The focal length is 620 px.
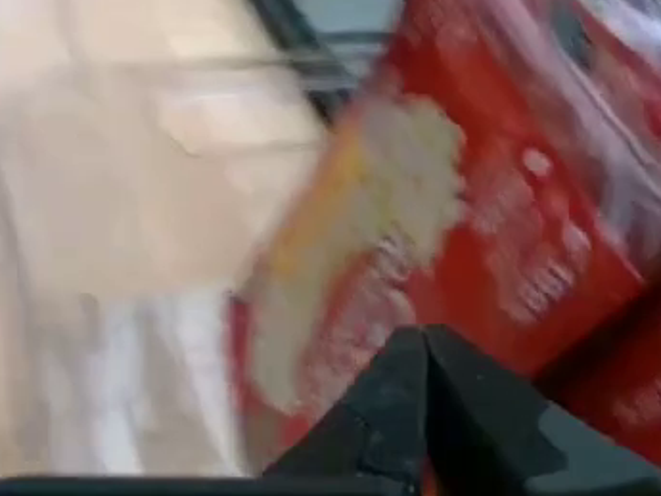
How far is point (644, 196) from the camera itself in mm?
119

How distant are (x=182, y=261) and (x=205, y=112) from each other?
0.341 ft

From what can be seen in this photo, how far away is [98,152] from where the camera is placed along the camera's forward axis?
1.006ft

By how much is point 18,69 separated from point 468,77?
0.910 ft

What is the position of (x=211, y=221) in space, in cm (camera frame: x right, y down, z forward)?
(-5.5, -1.3, 29.2)

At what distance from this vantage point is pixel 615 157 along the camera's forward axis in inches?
4.81

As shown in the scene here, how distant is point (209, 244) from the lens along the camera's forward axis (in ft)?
0.931

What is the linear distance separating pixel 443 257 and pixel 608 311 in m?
0.040

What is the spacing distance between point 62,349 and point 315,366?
0.111 meters

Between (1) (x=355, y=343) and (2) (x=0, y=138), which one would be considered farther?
(2) (x=0, y=138)

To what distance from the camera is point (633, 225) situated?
12.0 cm

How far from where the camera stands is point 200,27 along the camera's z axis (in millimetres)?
390

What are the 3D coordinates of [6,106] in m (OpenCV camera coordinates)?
(-0.162, -0.071, 0.315)

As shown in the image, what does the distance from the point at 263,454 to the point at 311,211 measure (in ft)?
0.270

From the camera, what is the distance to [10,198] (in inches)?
10.98

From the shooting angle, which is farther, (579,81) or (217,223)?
(217,223)

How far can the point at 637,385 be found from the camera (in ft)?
0.423

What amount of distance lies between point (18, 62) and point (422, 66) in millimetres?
267

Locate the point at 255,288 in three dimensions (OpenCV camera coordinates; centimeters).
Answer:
(-2.5, 1.4, 21.4)

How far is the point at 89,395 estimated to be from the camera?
0.229 m

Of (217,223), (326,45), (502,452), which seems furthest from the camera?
(326,45)

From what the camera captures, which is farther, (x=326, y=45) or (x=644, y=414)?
(x=326, y=45)

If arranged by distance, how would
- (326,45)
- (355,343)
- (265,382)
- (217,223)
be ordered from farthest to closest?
(326,45)
(217,223)
(265,382)
(355,343)
